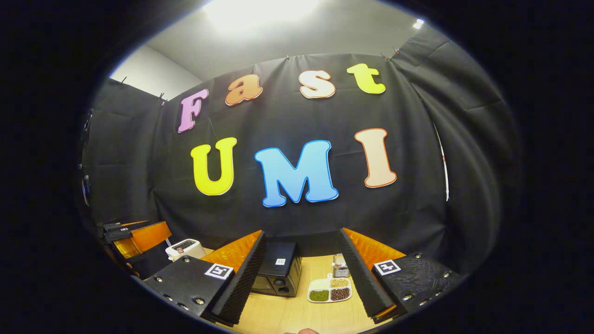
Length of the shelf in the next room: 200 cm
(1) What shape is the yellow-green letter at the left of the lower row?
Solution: It is shaped like a letter U.
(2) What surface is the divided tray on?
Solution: A light wooden tabletop.
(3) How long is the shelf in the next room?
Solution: 200 cm
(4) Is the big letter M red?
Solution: No, it's blue.
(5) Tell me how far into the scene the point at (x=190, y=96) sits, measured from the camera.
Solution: Roughly 27.9 in.
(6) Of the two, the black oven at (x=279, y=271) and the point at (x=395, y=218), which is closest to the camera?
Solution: The black oven at (x=279, y=271).
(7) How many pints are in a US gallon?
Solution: 8 pints
